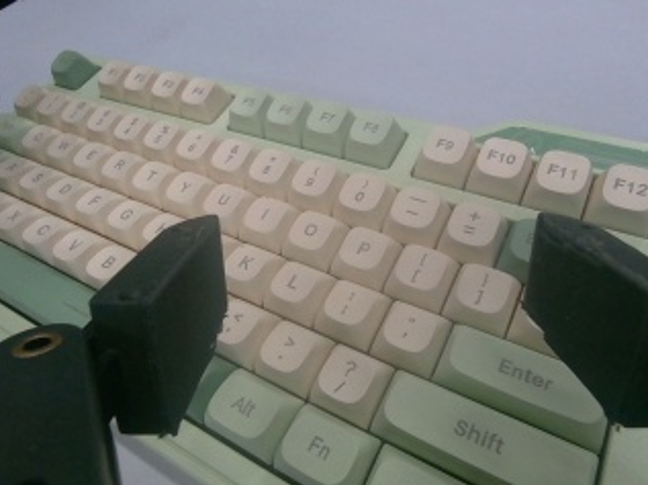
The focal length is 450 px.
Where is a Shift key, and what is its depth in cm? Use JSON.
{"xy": [497, 453], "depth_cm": 10.0}
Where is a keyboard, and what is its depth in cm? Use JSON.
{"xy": [389, 383], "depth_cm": 11.5}
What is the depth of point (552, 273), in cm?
8.2
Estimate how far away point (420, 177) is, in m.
0.156
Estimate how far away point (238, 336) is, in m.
0.128
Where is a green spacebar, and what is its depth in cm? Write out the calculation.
Location: (39, 291)
Edges: (17, 310), (42, 263)
Span in pixels = √((42 - 17)² + (310 - 263)²) = 53 px
True span ≈ 1.8 cm
Distance from the camera = focal length × true span / span in pixels = 450 × 1.8 / 53 = 15.3 cm
